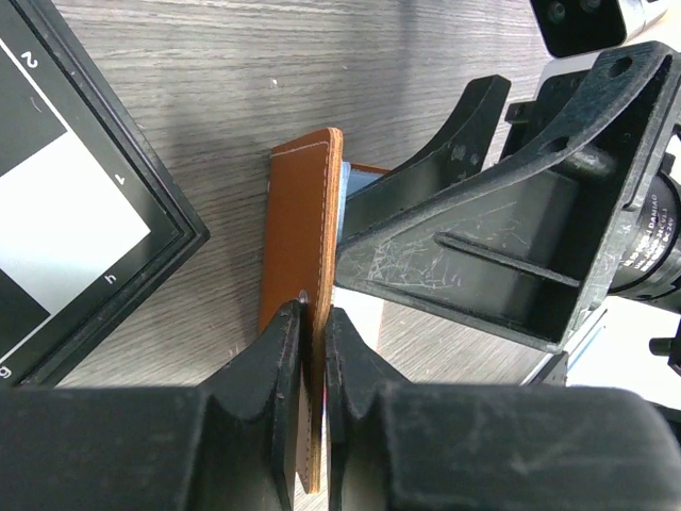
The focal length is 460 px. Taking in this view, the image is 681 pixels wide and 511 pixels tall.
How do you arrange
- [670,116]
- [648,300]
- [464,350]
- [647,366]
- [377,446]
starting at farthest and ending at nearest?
1. [647,366]
2. [464,350]
3. [648,300]
4. [670,116]
5. [377,446]

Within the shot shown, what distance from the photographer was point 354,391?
0.08 m

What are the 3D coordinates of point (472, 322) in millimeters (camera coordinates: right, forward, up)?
(43, 152, -22)

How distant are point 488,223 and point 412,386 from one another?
127 millimetres

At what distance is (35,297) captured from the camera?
4.60 inches

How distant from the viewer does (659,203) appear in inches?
7.08

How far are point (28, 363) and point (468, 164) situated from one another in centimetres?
17.9

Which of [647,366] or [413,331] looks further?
[647,366]

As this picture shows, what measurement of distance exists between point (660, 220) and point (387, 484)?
19.2 cm

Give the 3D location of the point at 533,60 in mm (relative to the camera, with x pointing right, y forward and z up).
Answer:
(154, 372, 156)

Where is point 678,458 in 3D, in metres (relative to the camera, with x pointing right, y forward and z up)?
(0.023, 0.032, -0.014)

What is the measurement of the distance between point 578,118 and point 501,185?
3.3 centimetres

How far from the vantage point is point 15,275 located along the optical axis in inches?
4.43

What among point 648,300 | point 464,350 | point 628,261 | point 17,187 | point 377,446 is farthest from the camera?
point 464,350

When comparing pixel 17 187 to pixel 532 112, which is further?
pixel 532 112

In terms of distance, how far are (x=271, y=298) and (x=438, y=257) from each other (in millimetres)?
68

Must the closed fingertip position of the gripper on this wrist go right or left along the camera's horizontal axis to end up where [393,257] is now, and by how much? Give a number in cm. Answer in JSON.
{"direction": "right", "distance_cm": 2.7}

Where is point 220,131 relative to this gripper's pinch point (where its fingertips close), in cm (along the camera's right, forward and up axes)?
(-3.5, 2.4, 6.6)

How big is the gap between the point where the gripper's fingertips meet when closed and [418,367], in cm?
19.1

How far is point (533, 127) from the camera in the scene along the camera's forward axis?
190 millimetres

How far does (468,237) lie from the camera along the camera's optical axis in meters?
0.15

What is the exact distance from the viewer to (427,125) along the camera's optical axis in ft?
0.91

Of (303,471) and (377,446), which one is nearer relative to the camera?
(377,446)

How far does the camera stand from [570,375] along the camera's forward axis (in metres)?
0.62

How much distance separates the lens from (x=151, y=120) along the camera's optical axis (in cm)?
15.3

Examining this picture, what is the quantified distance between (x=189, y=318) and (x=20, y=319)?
67 millimetres

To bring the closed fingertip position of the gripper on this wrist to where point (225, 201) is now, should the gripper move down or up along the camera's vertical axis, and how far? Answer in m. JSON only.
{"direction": "up", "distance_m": 0.040}
